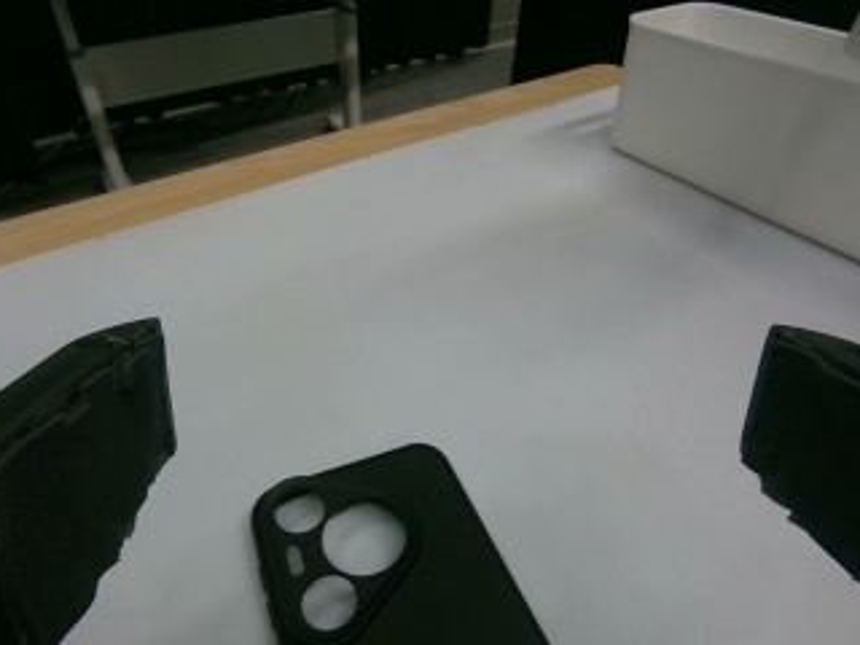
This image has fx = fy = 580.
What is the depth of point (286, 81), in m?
2.13
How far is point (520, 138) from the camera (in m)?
0.47
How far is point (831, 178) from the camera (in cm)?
33.4
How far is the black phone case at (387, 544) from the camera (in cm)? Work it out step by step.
True size ≈ 7.9 cm
Opposite edges: (256, 544), (493, 544)
Size in the image = 493 - 256 = 237 px
Distance = focal length × true size / size in the image = 580 × 7.9 / 237 = 19.3 cm
